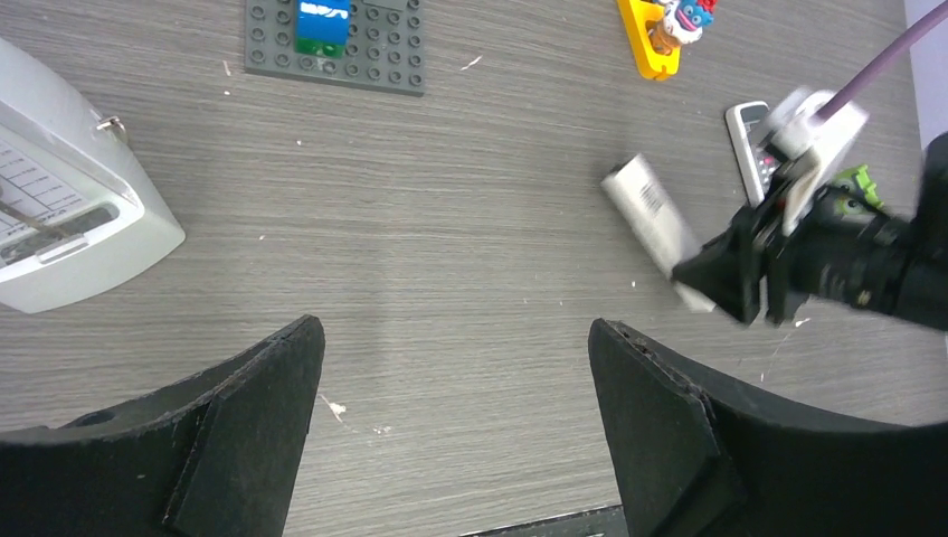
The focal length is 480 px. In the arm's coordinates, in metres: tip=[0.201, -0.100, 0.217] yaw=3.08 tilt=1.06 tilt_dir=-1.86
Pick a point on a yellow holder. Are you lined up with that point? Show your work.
Yellow holder: pixel (656, 66)
Where the gripper would land if lowered straight down: (355, 335)
Offset right in the image ≈ 0.273 m
Offset up in the image ≈ 0.258 m
Image right, in the arm's axes = (cos(yaw), sin(yaw)) = (cos(3.08), sin(3.08)) = (-0.998, 0.062)
Image up, in the arm's axes = (-sin(yaw), cos(yaw)) = (-0.062, -0.998)
Move = offset right × image right + offset up × image up = 0.273 × (-0.998, 0.062) + 0.258 × (-0.062, -0.998) = (-0.288, -0.241) m
New position = tip + move = (0.201, -0.100) + (-0.288, -0.241) = (-0.087, -0.341) m
Length of the move = √((-0.288)² + (-0.241)²) = 0.376 m
Lined up (within 0.02 m)? 0.376 ≥ 0.02, so no
